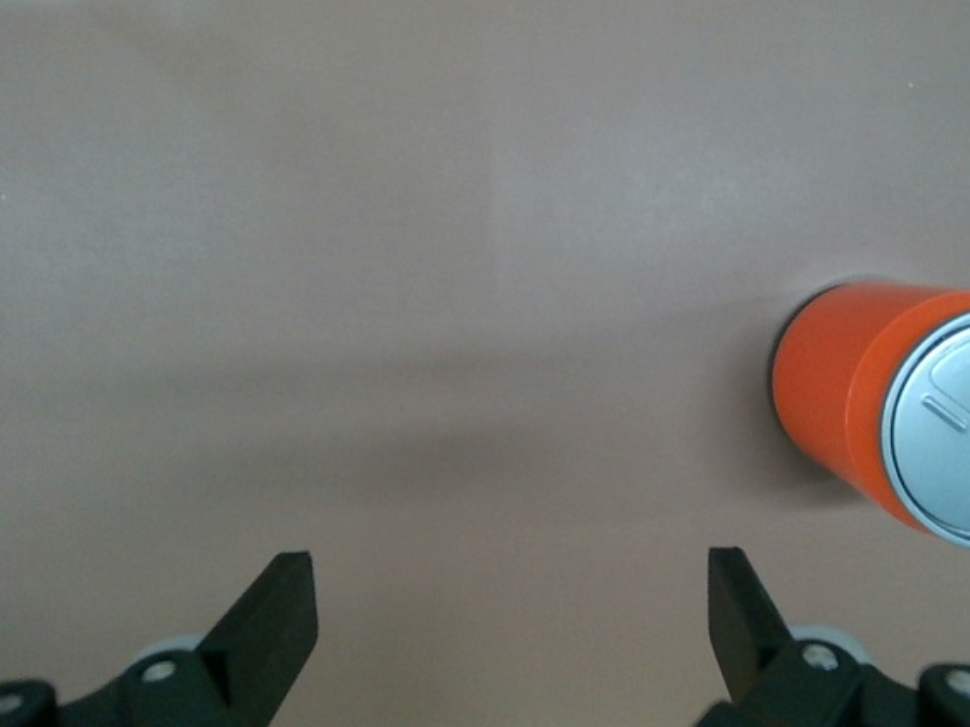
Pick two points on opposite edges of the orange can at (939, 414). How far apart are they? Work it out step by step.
True size ≈ 16.6 cm
Opposite edges: (930, 531), (950, 288)
Apparent size = √((950 - 930)² + (531 - 288)²) = 244 px
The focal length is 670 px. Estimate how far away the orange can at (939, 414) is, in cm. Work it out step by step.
Depth = focal length × true size / apparent size = 670 × 16.6 / 244 = 45.6 cm
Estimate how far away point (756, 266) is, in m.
0.626
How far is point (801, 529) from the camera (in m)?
0.652
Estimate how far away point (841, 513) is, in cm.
65.0
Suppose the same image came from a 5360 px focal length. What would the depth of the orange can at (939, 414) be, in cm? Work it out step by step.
Depth = focal length × true size / apparent size = 5360 × 16.6 / 244 = 364.7 cm
